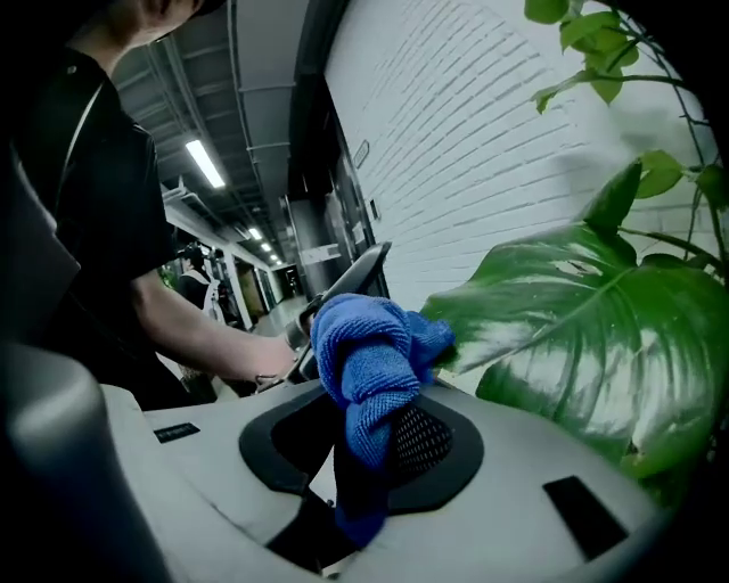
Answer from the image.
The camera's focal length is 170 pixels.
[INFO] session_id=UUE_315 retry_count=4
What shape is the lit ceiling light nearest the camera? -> A long, thin rectangle
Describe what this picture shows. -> A knotted blue cloth sits at a grey and black gripper in an indoor corridor, with a person in a black top on the left and a large green-leaved plant by a white brick wall on the right.
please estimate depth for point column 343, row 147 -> 4.5 feet
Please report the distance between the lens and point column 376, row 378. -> 0.2 feet
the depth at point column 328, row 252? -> 10.8 feet
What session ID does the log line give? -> The session ID is UUE_315.
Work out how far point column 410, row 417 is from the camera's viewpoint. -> 0.2 feet
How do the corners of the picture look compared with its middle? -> The corners fade to black, while the middle is lit well enough to see clearly.
